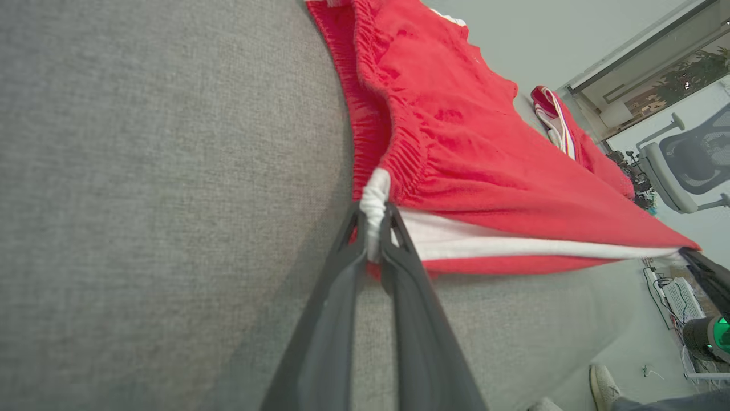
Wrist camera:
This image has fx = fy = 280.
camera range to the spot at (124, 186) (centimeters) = 8.6
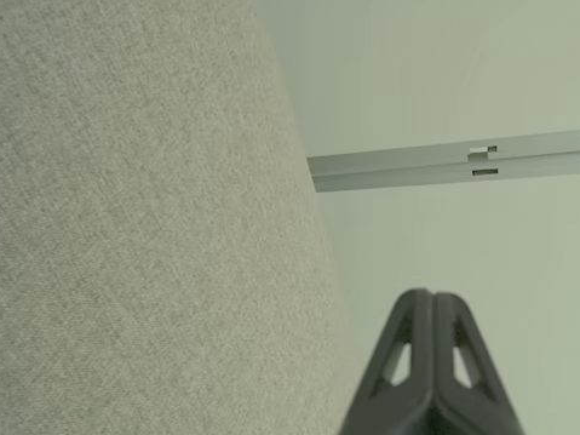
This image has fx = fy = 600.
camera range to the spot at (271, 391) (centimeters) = 30.1
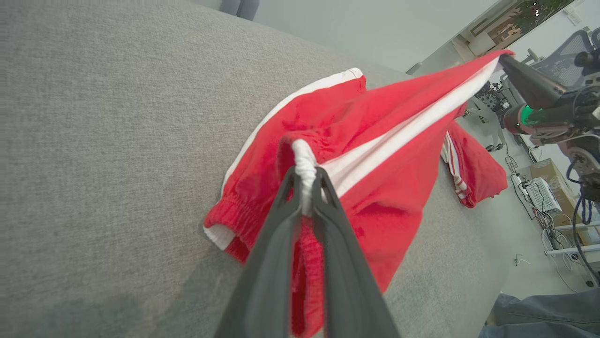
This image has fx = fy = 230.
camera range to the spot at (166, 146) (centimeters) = 14.5
